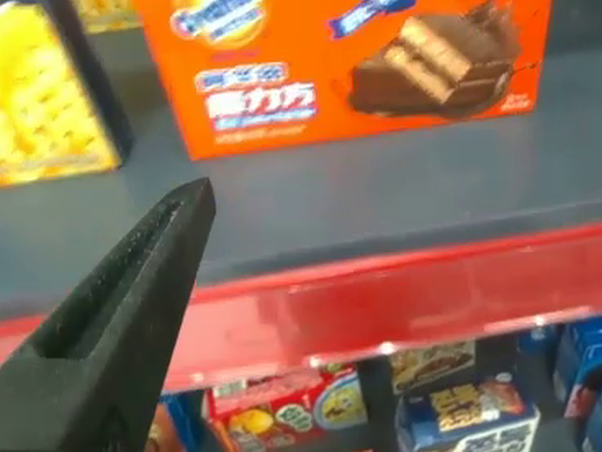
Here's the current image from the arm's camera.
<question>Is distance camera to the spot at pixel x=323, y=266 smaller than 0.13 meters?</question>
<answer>no</answer>
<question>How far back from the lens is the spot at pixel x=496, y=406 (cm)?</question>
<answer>~41.2 centimeters</answer>
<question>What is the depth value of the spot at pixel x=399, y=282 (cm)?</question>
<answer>~20.2 centimeters</answer>
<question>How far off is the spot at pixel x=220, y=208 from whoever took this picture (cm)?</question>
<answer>~23.6 centimeters</answer>
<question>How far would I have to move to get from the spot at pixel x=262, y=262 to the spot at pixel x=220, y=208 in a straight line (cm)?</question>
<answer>~3.9 centimeters</answer>
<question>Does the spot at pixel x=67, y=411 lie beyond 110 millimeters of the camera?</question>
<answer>no</answer>
